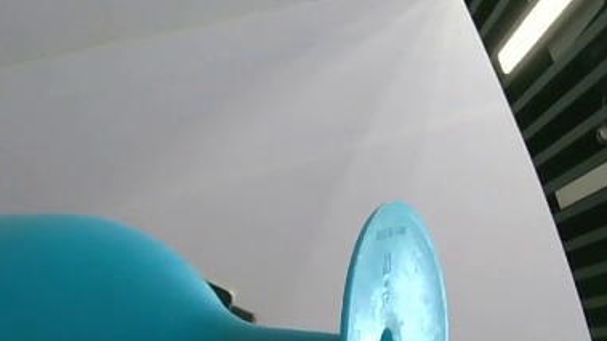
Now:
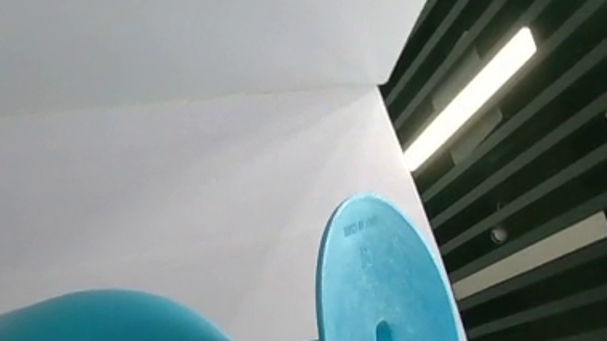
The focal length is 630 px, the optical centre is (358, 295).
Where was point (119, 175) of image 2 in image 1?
[191, 100]
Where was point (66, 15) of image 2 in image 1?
out of view
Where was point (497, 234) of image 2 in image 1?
[603, 133]
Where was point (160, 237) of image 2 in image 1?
[237, 160]
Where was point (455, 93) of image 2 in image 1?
out of view
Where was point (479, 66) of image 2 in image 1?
out of view
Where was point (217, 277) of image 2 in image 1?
[295, 196]
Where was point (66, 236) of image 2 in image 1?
[147, 166]
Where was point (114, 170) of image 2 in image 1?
[186, 96]
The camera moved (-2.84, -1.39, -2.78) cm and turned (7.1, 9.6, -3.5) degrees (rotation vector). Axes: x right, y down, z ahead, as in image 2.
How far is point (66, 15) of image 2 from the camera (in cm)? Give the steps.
Same point in image 1: out of view, so can't triangulate
Estimated depth: about 74.7 cm
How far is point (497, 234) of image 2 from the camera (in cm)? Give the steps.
Same point in image 1: (603, 133)
Lens distortion: small
With the camera's turn undone = (603, 133) rotated by (-7.1, -9.6, 3.5) degrees = (490, 231)
Parallax in x = 490 - 497 = -7 px, too small to triangulate
Estimated depth: about 289.5 cm
